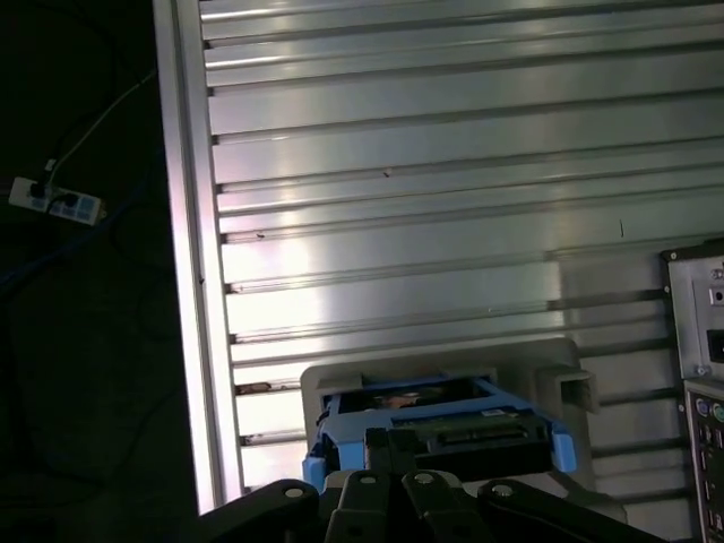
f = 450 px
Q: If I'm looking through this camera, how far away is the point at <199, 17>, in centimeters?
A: about 36.2cm
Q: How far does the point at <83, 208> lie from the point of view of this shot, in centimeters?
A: about 116.9cm
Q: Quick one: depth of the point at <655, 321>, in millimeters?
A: about 356mm
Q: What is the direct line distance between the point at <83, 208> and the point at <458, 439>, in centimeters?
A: about 126.5cm
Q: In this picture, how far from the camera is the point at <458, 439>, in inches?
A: about 7.8in
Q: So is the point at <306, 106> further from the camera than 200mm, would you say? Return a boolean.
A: true
